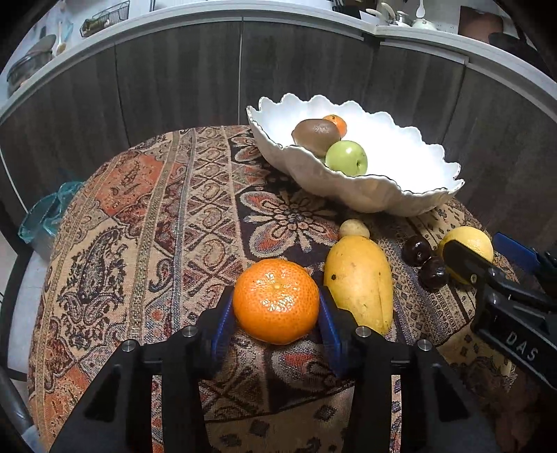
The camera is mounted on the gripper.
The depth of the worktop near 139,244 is 16 cm.
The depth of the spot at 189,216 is 18 cm.
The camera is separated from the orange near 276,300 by 9 cm.
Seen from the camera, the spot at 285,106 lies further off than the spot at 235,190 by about 8 cm.
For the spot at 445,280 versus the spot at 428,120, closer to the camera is the spot at 445,280.
